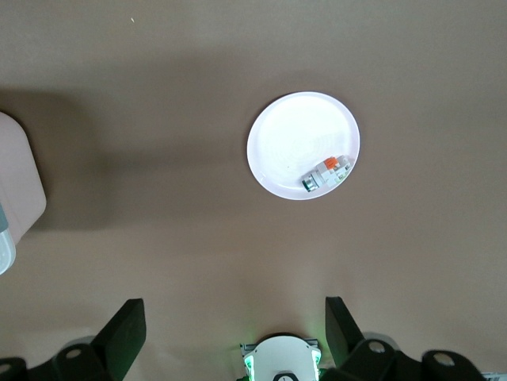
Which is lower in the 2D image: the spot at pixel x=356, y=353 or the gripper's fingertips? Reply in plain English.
In the 2D image, the spot at pixel x=356, y=353 appears lower than the gripper's fingertips.
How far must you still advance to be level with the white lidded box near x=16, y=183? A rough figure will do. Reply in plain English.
The forward distance from the fingertips along the gripper's pointing direction to the white lidded box near x=16, y=183 is 29 cm.
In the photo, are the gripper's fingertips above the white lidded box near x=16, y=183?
No.
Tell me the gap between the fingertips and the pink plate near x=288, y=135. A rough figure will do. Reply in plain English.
The distance separating the pink plate near x=288, y=135 from the fingertips is 38 cm.
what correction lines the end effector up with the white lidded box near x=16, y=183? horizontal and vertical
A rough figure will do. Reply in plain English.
Pointing the fingers straight at the white lidded box near x=16, y=183 calls for a shift of 33 cm left and 4 cm up.
